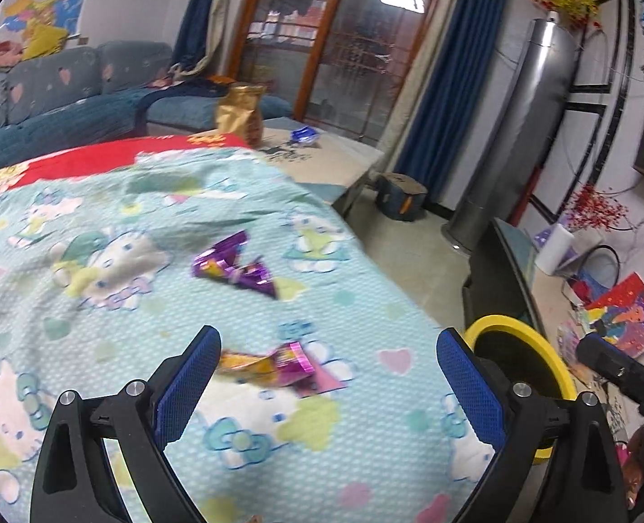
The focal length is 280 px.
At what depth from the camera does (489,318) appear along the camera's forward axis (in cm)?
39.3

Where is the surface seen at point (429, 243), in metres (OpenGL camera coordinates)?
(0.680, 0.113, -1.674)

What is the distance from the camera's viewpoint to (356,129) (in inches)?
86.42

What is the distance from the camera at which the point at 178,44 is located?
165.1 centimetres

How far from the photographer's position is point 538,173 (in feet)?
4.549

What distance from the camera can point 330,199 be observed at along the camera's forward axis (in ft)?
2.592

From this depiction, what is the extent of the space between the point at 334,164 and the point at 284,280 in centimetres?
89.7

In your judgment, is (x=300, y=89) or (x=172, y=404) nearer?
(x=172, y=404)

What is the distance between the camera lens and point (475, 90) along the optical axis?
1427 mm

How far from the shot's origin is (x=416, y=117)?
166.7cm

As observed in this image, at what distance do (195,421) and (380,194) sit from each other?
1.820 metres

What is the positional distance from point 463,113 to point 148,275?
2.049 m

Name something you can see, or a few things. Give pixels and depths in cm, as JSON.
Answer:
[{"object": "blanket", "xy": [368, 446], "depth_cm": 15.2}]

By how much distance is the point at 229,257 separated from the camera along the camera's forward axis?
0.234m

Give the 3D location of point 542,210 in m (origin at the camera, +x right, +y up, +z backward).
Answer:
(1.351, 0.306, -1.286)

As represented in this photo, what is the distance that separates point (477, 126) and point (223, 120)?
1.751 meters

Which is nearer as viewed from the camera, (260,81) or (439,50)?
(439,50)

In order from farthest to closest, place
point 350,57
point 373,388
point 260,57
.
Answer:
point 260,57
point 350,57
point 373,388
